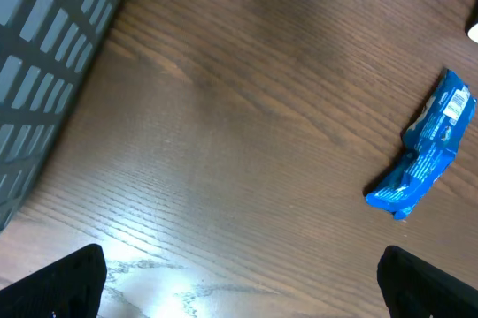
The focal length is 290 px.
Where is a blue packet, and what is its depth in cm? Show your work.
Pixel: (434, 135)
Edge pixels: (386, 210), (467, 89)
Apparent size = √((467 − 386)² + (210 − 89)²) = 146 px
True size ≈ 16.0 cm
Distance = focal length × true size / apparent size = 290 × 16.0 / 146 = 31.8 cm
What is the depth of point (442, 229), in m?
0.355
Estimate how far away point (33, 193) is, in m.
0.270
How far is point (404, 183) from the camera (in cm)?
30.0
